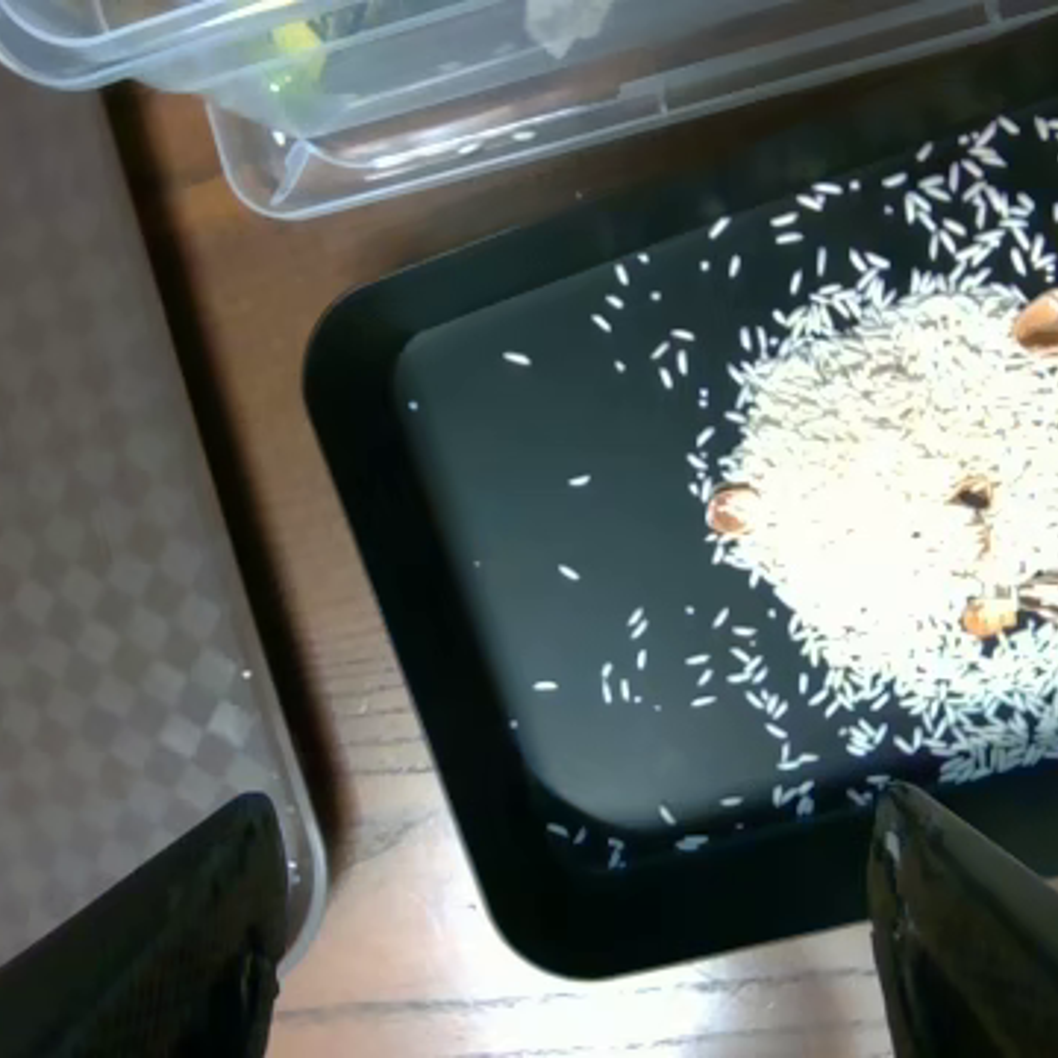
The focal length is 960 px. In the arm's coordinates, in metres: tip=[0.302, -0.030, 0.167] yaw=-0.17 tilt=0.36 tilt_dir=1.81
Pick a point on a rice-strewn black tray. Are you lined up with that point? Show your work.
Rice-strewn black tray: at (465, 436)
Where the gripper would land: (652, 587)
Offset right in the image ≈ -0.054 m
Offset up in the image ≈ 0.041 m
Image right, in the arm's axes = (cos(yaw), sin(yaw)) = (cos(-0.17), sin(-0.17)) = (0.986, -0.169)
Image up, in the arm's axes = (-sin(yaw), cos(yaw)) = (0.169, 0.986)
Move = offset right × image right + offset up × image up = -0.054 × (0.986, -0.169) + 0.041 × (0.169, 0.986) = (-0.046, 0.050) m
New position = tip + move = (0.302, -0.030) + (-0.046, 0.050) = (0.256, 0.020) m
Length of the move = √((-0.046)² + 0.050²) = 0.068 m
Lined up (within 0.02 m)? 0.068 ≥ 0.02, so no
